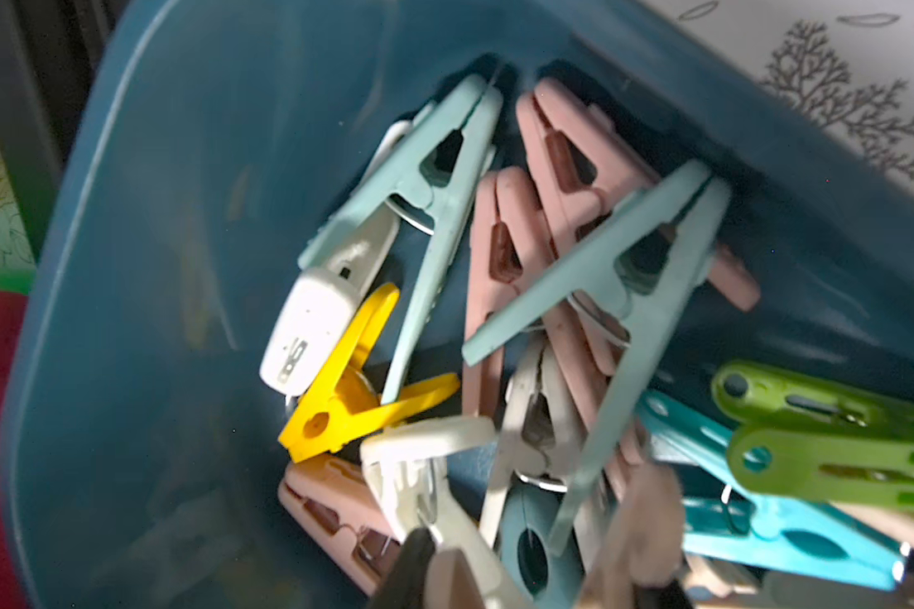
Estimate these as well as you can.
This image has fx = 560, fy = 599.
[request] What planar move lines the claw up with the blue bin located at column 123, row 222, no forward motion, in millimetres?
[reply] left by 69 mm, then up by 48 mm
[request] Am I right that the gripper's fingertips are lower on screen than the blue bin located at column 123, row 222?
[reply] yes
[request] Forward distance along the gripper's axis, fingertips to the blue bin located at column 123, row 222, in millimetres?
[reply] around 24 mm
